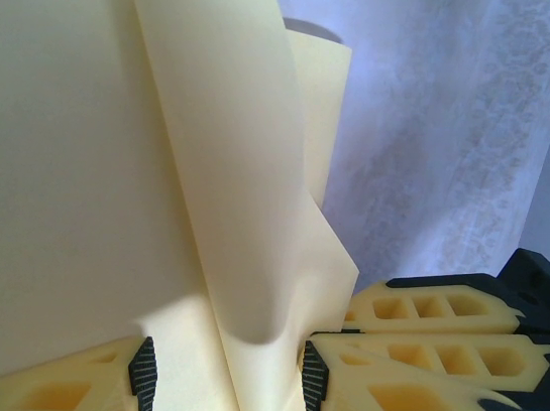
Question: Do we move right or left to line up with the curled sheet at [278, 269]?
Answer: right

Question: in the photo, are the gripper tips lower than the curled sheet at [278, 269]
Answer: yes

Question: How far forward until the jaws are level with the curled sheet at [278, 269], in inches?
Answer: 0.4 in

